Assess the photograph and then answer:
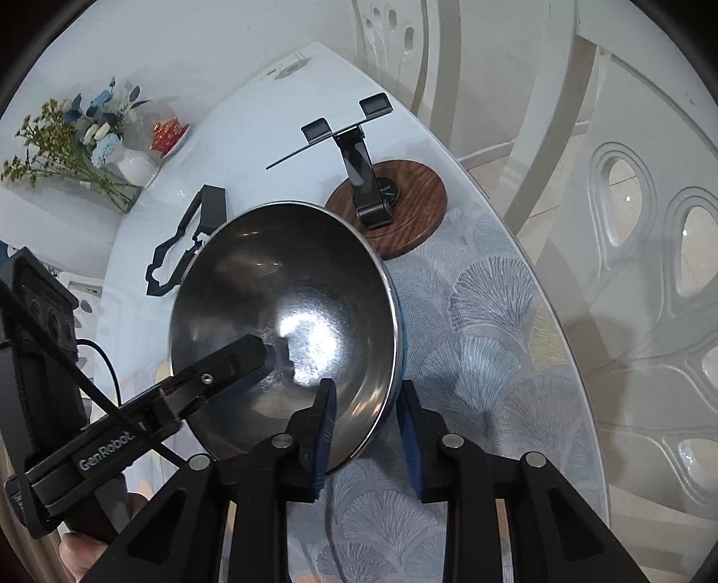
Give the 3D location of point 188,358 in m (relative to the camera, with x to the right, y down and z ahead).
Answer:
(-0.092, 0.021, 0.126)

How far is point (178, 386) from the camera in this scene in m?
0.097

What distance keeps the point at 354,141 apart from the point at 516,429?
0.187 metres

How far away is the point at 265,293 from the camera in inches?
5.63

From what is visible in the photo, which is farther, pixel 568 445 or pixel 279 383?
pixel 279 383

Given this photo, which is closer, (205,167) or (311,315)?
(311,315)

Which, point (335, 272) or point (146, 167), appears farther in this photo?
point (146, 167)

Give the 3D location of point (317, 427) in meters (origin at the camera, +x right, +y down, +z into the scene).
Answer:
(-0.015, 0.036, 0.087)

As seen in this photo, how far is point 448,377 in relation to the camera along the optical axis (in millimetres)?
130

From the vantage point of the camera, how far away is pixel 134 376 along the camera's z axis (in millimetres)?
266

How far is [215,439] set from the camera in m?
0.110

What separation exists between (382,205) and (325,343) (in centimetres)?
8.9

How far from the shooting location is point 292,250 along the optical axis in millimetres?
130

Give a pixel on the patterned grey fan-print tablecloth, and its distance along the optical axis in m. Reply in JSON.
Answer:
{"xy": [494, 314], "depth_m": 0.128}

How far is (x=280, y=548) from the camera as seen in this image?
1.64 inches

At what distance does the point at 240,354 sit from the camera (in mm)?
133

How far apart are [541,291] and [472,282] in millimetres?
39

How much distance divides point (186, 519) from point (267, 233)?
0.122 meters
